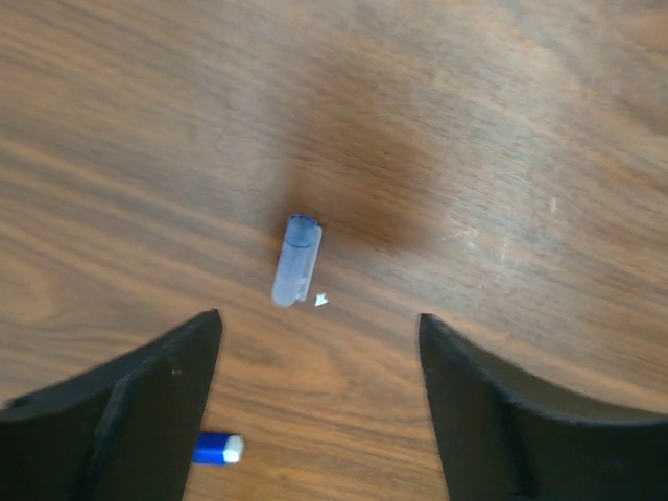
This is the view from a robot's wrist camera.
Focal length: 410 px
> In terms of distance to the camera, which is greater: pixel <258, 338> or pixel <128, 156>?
pixel <258, 338>
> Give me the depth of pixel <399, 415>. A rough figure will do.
Around 9 inches.
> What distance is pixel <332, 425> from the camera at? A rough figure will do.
About 9 inches from the camera.
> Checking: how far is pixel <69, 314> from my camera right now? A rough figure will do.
Around 8 inches.
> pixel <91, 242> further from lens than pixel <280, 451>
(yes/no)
No
